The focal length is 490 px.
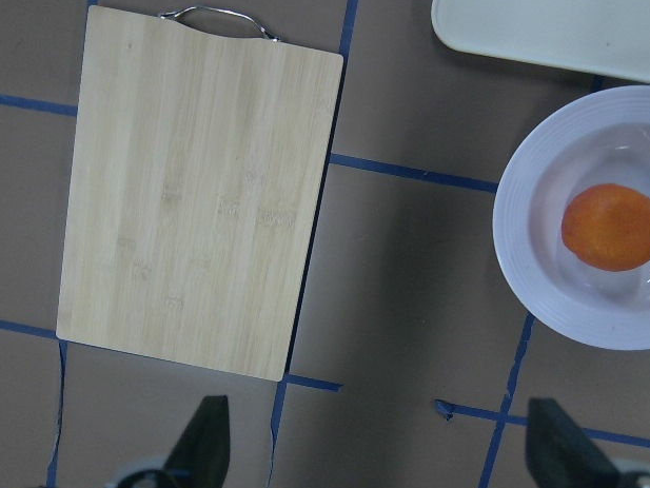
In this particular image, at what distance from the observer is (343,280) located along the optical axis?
1.656 ft

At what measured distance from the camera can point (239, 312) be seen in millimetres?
507

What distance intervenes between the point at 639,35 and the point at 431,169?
0.23 meters

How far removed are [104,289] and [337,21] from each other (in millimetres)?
356

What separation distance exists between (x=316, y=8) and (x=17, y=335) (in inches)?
18.28

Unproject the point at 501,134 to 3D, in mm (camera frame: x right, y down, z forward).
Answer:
(173, -107, 472)

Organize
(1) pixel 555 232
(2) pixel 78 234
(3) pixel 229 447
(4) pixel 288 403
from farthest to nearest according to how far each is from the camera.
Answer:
(4) pixel 288 403 > (2) pixel 78 234 > (1) pixel 555 232 > (3) pixel 229 447

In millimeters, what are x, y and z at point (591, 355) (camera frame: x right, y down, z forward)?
(280, 117, 507)

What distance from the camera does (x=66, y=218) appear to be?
49.9cm

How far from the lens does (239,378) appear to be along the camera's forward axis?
531 millimetres

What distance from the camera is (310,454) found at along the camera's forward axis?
545mm

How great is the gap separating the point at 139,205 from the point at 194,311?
0.399 feet

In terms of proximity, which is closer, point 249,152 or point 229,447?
point 229,447

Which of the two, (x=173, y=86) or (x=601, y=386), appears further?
(x=601, y=386)

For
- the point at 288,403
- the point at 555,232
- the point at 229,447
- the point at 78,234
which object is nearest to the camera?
the point at 229,447

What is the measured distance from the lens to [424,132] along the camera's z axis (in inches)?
18.62

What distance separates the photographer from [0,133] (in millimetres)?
494

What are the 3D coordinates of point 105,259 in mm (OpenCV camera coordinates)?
(-225, 16, 504)

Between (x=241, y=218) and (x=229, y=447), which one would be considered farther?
(x=241, y=218)

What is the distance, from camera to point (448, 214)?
487mm

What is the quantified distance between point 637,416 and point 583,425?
0.06 m

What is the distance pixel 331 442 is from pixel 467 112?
1.238ft

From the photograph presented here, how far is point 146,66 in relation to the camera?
468 mm
